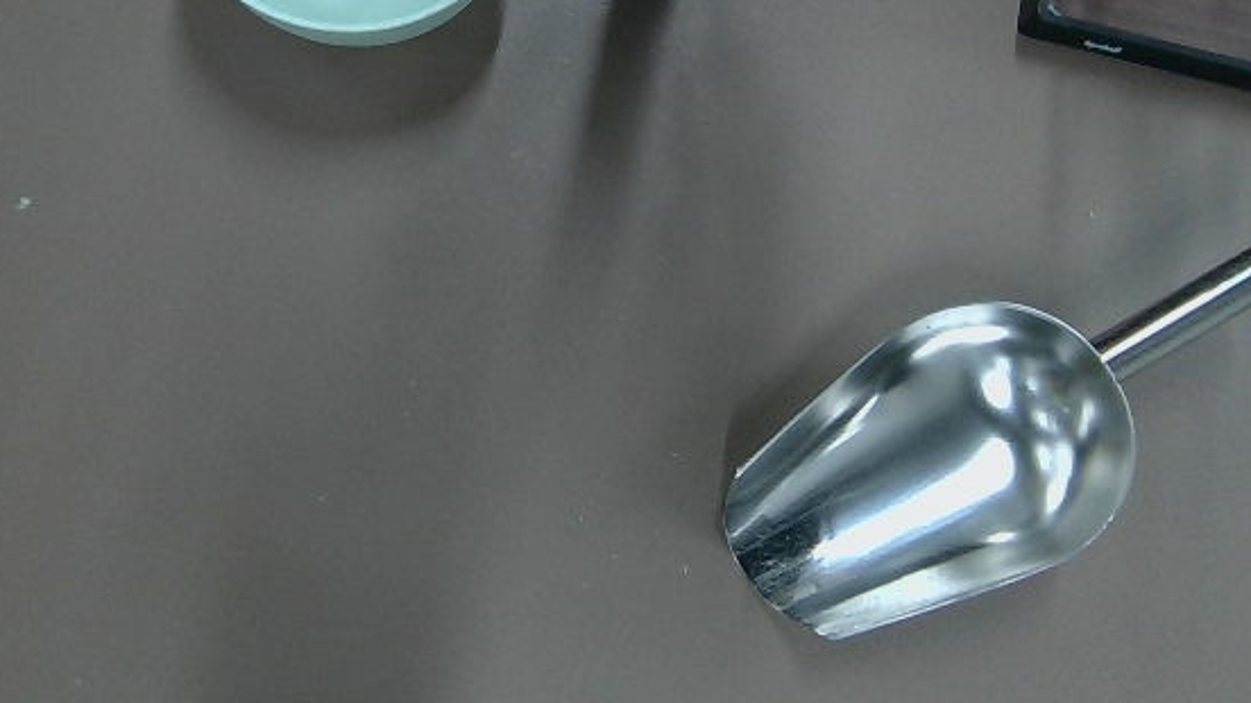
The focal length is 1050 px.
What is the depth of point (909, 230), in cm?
43.4
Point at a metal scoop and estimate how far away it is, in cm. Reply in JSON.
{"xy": [966, 459], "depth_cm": 38.9}
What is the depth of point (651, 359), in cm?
41.5
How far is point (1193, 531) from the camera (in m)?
0.411
